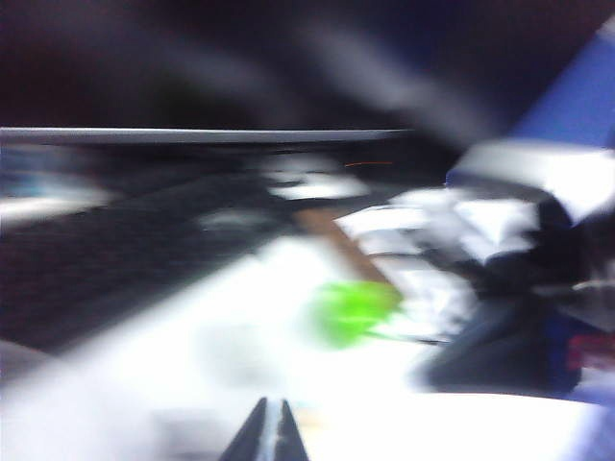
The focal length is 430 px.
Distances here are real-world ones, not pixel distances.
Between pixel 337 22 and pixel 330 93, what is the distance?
95 millimetres

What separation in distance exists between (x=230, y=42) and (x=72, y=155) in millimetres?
241

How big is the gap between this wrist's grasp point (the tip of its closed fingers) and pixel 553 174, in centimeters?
18.7

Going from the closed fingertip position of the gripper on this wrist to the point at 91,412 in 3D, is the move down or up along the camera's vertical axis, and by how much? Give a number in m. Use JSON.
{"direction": "down", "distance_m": 0.110}

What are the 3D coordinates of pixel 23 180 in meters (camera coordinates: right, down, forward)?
(-0.294, -0.052, 0.442)

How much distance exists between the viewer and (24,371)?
13.12 inches

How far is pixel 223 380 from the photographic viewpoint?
42.9 centimetres

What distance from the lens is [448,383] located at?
0.23 meters

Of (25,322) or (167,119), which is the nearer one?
(25,322)

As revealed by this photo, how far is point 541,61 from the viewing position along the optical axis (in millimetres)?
742

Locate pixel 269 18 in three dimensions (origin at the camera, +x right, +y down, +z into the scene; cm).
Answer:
(-4.2, -19.5, 40.0)

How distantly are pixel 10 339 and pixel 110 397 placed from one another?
9.2 cm

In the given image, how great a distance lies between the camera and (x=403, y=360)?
56.0 cm

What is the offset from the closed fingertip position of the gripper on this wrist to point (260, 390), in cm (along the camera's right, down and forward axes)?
(-4.6, 12.2, 34.5)

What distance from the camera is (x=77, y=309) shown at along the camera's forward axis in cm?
37.4

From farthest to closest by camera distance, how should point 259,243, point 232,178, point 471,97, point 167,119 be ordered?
1. point 471,97
2. point 232,178
3. point 259,243
4. point 167,119

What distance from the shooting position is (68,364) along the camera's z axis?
37.4cm

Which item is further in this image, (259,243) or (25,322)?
(259,243)

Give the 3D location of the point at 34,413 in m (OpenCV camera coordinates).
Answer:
(-0.218, 0.141, 0.339)

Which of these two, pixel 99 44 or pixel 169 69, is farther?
pixel 169 69

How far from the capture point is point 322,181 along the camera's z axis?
30.28 inches

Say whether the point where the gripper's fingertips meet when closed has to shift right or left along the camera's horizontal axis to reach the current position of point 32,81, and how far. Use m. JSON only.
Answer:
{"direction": "left", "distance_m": 0.196}

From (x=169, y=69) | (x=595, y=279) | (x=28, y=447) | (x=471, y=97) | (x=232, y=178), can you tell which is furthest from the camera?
(x=471, y=97)

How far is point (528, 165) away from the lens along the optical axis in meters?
0.22

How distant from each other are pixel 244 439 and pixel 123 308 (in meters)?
0.35

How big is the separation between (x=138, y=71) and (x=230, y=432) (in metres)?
0.32

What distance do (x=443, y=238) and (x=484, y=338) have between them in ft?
2.00
